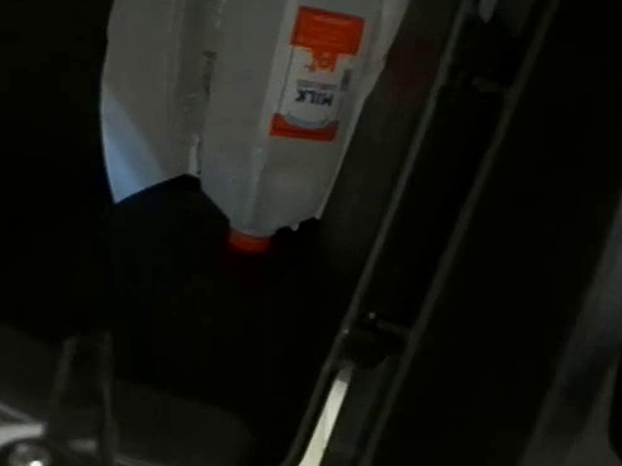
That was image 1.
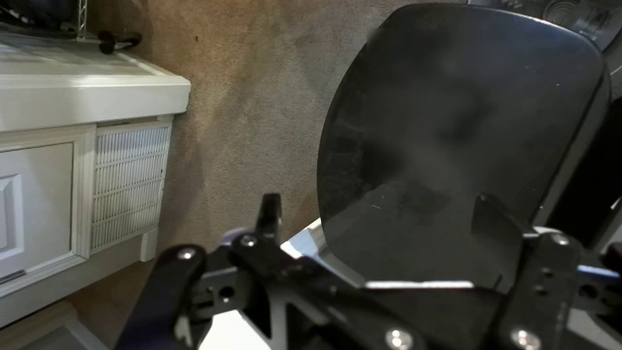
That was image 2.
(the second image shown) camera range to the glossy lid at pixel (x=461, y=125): 452 mm
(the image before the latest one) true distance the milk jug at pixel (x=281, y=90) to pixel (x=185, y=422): 296 mm
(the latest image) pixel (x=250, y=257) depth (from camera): 107 mm
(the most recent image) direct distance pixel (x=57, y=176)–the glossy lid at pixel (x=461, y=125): 1249 mm
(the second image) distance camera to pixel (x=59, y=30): 1421 mm
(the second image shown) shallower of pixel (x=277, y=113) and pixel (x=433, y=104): pixel (x=433, y=104)
